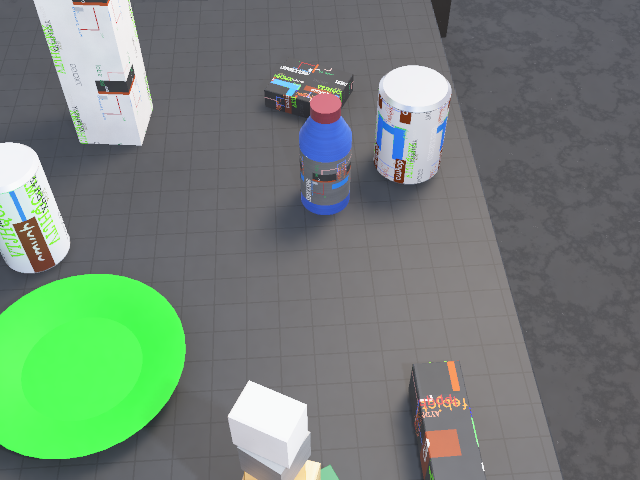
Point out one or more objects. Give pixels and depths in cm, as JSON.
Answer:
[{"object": "block", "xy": [268, 424], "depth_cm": 45.4}]

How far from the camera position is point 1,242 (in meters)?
0.728

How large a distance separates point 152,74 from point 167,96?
0.162 feet

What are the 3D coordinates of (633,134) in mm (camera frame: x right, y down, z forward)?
(858, -289, 2101)

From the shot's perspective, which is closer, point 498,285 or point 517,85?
point 498,285

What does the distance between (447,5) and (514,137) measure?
1.613 feet

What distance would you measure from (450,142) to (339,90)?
144mm

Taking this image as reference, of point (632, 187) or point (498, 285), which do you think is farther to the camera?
point (632, 187)

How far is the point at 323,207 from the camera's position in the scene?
80.5 centimetres

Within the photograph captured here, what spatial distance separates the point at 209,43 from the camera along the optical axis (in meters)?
1.010

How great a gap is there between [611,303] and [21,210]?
1.408 m

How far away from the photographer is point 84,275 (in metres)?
0.740

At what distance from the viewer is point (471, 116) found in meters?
2.150

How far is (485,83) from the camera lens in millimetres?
2244

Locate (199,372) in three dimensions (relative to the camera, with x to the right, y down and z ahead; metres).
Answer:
(-0.109, 0.119, 0.692)

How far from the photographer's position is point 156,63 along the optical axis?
98.3cm

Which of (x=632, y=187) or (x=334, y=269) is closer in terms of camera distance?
(x=334, y=269)

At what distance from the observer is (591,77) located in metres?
2.261
